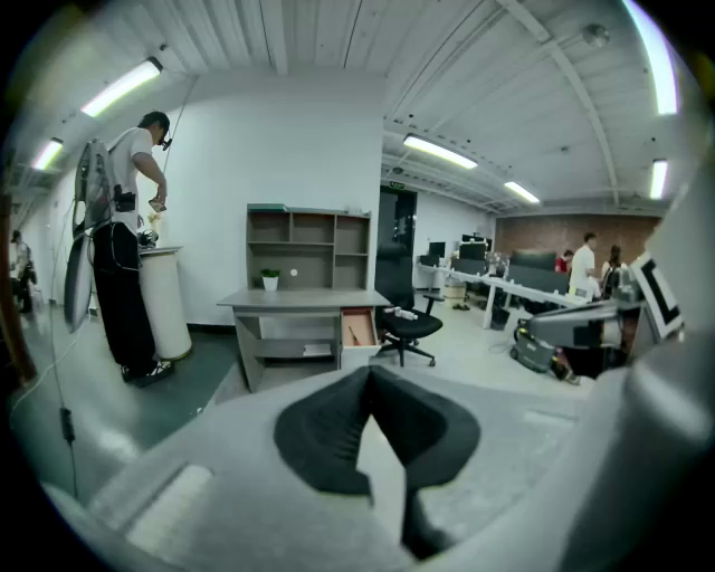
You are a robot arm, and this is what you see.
| pixel (409, 225) depth estimate | 4.3 m |
| lens-to-pixel (426, 283) distance | 4.5 m |
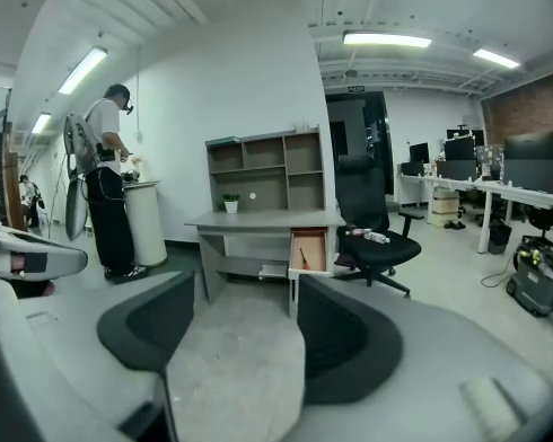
| pixel (239, 316) depth estimate | 1.2 m |
| lens-to-pixel (376, 183) distance | 1.5 m |
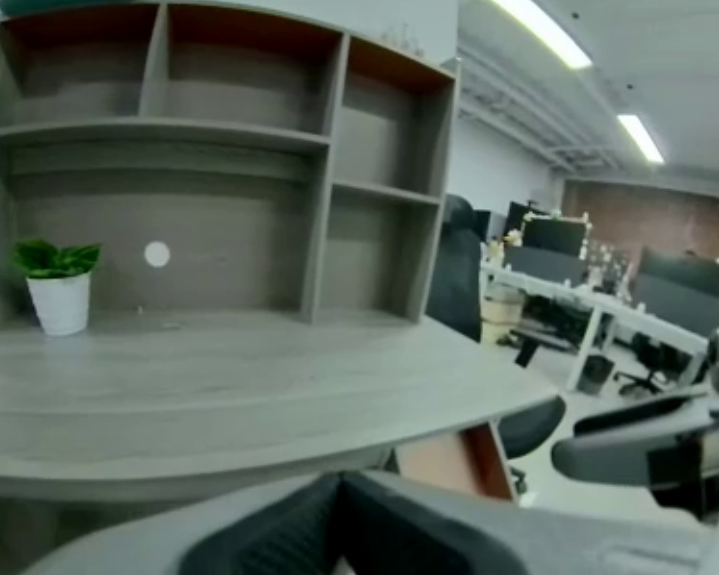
| pixel (258, 320) depth estimate | 0.5 m |
| lens-to-pixel (93, 222) distance | 0.4 m |
